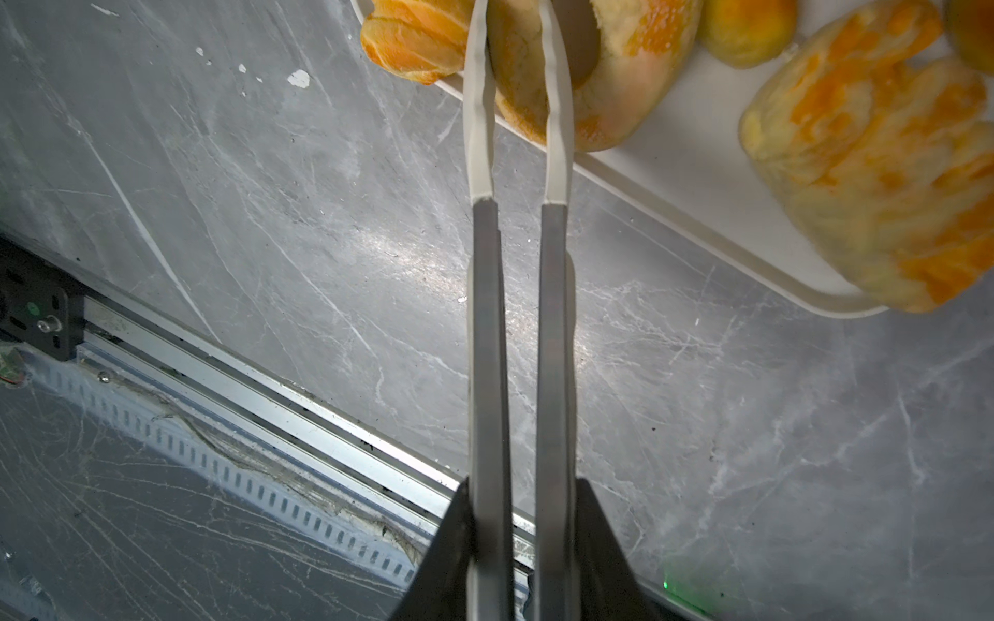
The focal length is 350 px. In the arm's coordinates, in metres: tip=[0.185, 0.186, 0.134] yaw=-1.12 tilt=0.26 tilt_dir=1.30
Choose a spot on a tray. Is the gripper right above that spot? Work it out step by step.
Tray: at (681, 171)
Spot straight below the gripper: (556, 326)
Gap right in the image: about 0.059 m
Gap up in the image: about 0.083 m
Image right, in the arm's axes = (cos(yaw), sin(yaw)) = (cos(-1.12), sin(-1.12)) = (0.436, -0.900)
Image up, in the arm's axes = (-sin(yaw), cos(yaw)) = (0.900, 0.436)
Move = gap right * image right + gap up * image up = 0.059 * (0.436, -0.900) + 0.083 * (0.900, 0.436) = (0.100, -0.017) m
Goal = tip + move = (0.185, 0.186) + (0.100, -0.017) = (0.285, 0.169) m
Distance to move = sqrt(0.100^2 + (-0.017)^2) = 0.101 m
Lined up (within 0.02 m)? 0.101 >= 0.02, so no
